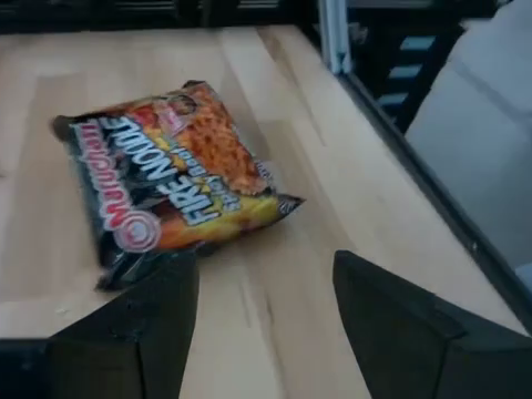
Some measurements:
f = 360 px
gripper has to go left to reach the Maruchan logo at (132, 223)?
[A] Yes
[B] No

[A]

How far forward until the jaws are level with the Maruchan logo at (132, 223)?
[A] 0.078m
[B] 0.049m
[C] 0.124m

[A]

